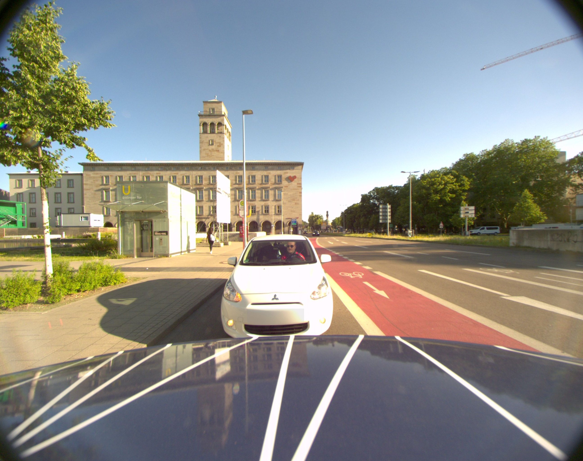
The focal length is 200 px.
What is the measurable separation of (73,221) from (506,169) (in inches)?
4130

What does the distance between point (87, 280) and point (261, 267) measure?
14.1 ft

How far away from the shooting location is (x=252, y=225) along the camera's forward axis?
5943 centimetres

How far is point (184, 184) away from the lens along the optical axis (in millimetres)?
55399

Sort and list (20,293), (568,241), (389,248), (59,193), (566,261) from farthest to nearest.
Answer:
1. (59,193)
2. (389,248)
3. (568,241)
4. (566,261)
5. (20,293)

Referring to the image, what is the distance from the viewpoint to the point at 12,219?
46.3 meters

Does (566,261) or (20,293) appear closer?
(20,293)

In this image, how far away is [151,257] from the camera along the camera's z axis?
38.6 feet

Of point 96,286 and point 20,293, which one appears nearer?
point 20,293

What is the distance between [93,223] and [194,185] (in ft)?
74.5

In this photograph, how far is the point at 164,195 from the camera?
1127 centimetres

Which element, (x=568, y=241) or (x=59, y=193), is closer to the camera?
(x=568, y=241)

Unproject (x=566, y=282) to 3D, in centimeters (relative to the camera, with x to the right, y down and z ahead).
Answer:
(760, 138, 567)

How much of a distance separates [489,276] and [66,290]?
1178 cm

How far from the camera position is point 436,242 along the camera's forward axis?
60.5 ft

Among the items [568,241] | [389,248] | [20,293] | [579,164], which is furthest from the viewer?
[579,164]

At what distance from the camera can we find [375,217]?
75686 mm

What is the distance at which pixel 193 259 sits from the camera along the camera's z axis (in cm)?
1137

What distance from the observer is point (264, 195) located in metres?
55.7

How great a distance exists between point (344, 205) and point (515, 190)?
40346 mm

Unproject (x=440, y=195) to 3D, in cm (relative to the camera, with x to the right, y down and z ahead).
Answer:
(3618, -909, 5013)

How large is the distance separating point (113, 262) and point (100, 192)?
62488 millimetres

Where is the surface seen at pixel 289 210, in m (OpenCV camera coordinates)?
(-0.97, -6.10, 56.07)
